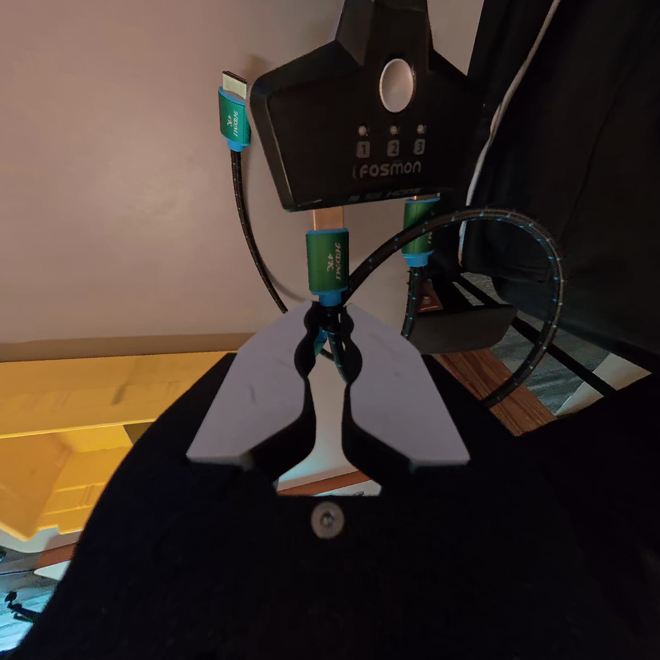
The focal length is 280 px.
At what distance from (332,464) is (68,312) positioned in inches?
21.64

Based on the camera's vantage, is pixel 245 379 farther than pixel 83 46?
No

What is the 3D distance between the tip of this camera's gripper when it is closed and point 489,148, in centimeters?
31.1

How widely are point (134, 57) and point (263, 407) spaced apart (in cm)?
25.0

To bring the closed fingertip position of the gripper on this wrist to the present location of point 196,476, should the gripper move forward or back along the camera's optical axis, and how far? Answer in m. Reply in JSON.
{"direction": "back", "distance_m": 0.084}

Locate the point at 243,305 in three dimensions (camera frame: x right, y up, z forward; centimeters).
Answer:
(-9.8, 2.8, 31.6)

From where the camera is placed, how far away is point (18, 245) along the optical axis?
0.23 m

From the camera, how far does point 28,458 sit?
330 mm

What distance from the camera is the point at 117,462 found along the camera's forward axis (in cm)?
40.3

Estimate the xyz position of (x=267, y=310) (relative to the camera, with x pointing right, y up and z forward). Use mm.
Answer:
(-73, 23, 328)

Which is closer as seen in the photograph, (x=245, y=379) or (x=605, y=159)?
(x=245, y=379)

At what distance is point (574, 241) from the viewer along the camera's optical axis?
26.0 cm

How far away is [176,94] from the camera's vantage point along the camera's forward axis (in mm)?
196

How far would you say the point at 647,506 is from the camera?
0.703 feet

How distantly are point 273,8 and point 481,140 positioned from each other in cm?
23.7

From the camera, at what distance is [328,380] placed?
43.5 cm

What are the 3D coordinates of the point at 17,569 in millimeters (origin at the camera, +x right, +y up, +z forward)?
(-2423, -1855, 2148)

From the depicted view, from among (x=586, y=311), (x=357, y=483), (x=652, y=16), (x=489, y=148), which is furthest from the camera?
(x=357, y=483)

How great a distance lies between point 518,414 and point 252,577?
89.2 centimetres

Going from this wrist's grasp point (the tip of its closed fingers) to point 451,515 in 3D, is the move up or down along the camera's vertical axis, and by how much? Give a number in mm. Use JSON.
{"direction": "down", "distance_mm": 44}

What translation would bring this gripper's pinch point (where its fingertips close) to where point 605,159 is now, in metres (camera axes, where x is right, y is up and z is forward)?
(0.229, 0.130, 0.087)

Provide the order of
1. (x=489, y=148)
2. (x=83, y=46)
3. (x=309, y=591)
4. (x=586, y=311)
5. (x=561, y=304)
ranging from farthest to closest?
(x=489, y=148) → (x=586, y=311) → (x=83, y=46) → (x=561, y=304) → (x=309, y=591)

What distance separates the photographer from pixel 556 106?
0.24m

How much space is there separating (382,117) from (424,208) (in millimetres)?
45

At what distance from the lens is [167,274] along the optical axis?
273mm

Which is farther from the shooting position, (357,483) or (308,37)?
(357,483)

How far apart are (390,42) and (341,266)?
0.07 meters
